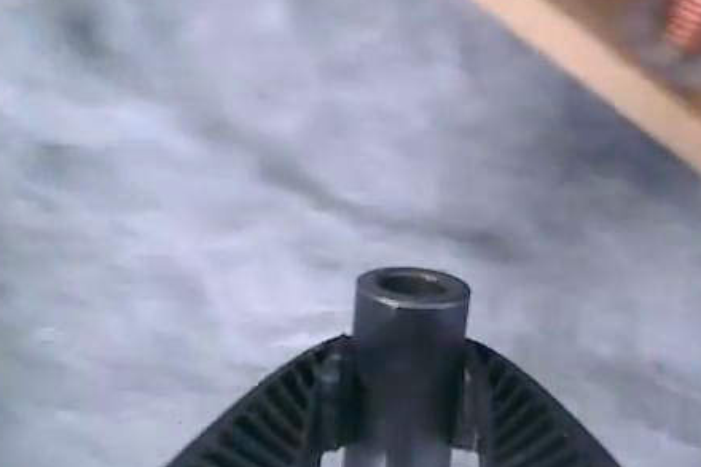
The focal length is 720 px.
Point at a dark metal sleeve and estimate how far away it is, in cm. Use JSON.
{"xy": [410, 310], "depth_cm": 11.6}
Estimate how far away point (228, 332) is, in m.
0.17
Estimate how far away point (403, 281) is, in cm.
13.1
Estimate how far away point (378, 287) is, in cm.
12.2
